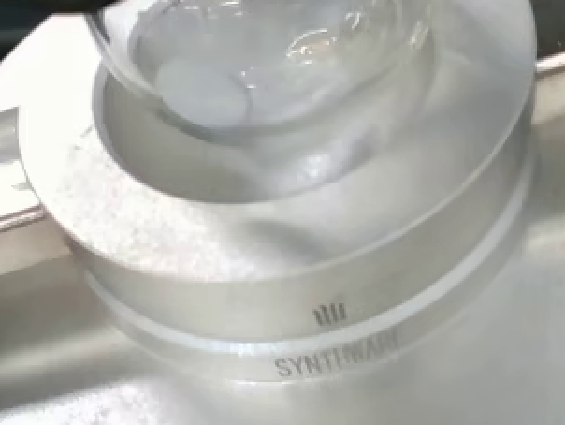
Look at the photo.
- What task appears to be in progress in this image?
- Placing or removing round-bottomed glassware
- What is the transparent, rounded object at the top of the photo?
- It appears to be a piece of clear laboratory glassware with a rounded bottom, such as a flask.
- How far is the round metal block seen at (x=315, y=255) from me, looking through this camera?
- about 151 millimetres
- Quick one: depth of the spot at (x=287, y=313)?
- about 157 millimetres
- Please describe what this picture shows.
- A close-up view shows a clear, rounded glass vessel at the opening of a silver, ring-shaped metal block marked with the lettering "SYNTHWARE", which rests on a shiny metallic surface.
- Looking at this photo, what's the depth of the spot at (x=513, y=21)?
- about 166 millimetres
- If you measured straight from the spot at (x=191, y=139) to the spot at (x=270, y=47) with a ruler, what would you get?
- about 22 millimetres
